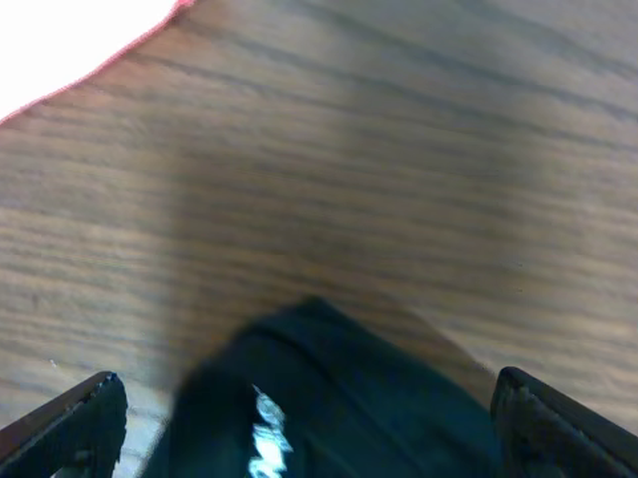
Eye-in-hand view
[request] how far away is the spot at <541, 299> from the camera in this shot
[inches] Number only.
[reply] 5.4
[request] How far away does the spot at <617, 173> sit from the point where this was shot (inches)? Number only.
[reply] 5.5
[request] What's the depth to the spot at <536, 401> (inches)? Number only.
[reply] 3.0
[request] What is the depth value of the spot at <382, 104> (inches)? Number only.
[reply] 5.5
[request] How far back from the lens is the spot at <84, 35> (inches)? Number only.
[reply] 5.0
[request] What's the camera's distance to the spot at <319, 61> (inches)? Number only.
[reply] 5.5
